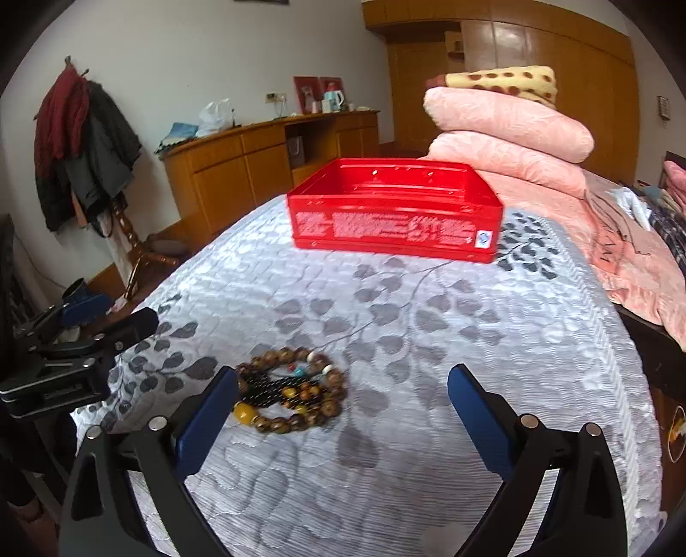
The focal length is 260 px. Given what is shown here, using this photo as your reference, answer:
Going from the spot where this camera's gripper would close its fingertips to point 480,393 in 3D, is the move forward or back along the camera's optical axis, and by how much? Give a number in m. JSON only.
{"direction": "back", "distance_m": 0.046}

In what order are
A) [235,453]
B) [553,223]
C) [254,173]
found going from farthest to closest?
[254,173] > [553,223] > [235,453]

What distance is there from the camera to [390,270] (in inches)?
10.61

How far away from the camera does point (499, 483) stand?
0.100m

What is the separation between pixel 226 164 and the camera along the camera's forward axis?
1.389 m

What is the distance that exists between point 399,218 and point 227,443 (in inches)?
9.96

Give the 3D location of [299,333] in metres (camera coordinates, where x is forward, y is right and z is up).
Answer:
(0.213, -0.036, -0.034)

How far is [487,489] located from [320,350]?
154mm

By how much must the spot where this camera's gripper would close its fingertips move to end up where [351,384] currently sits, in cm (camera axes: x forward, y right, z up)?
(4.3, 0.5, -2.6)

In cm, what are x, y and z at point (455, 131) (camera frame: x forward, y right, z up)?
(79.9, 42.5, 60.8)

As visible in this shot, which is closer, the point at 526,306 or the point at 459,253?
the point at 526,306

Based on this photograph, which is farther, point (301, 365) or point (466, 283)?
point (466, 283)

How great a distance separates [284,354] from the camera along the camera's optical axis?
7.27 inches

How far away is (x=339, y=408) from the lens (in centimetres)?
15.6

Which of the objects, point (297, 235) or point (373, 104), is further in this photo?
point (373, 104)

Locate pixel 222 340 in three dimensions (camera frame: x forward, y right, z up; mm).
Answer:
(211, -105, -43)

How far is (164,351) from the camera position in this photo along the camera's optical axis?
0.666 feet

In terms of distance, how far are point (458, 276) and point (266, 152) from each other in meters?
1.762

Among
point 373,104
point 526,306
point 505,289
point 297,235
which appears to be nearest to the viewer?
point 526,306

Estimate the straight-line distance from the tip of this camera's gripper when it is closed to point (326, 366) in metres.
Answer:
0.051

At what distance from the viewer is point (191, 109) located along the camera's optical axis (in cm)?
133.9

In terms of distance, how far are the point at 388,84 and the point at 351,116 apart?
76.45 inches

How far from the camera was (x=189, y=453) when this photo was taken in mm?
60

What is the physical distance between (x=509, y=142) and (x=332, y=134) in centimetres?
179.5

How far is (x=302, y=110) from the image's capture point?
2.171 m

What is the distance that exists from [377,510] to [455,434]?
0.215 feet

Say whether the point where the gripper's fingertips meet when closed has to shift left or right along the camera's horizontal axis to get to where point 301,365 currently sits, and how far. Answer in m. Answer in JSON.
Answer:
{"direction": "left", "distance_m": 0.031}
